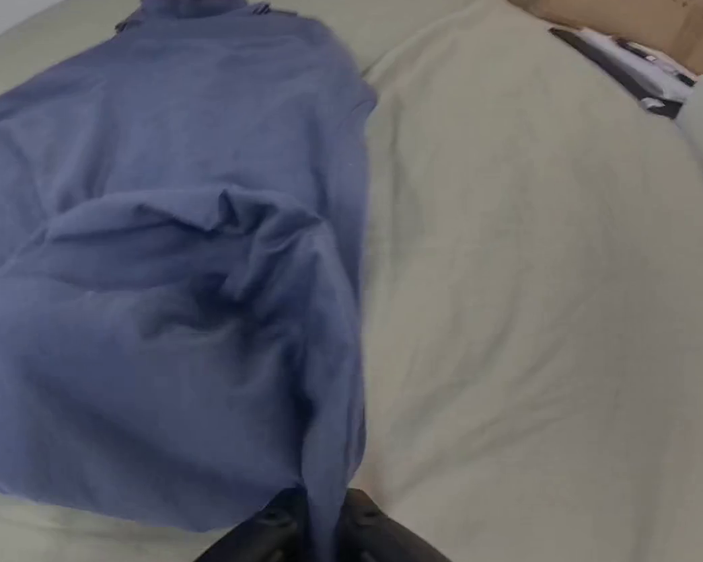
Between the surface at (342, 384) and the surface at (9, 363), the distance is 15.0 centimeters.
The camera is separated from the surface at (321, 435) by 11.6 centimeters.
The depth of the surface at (329, 325) is 14.0 centimeters.
In this image, the depth of the surface at (598, 483) is roughly 11.4 centimeters.
Going straight from the surface at (329, 325) to the surface at (598, 483) covers 12.3 centimeters.
The surface at (9, 363) appears at a camera distance of 12.2 centimeters.
The distance between the lens and the surface at (395, 431) is 12.5 centimeters.
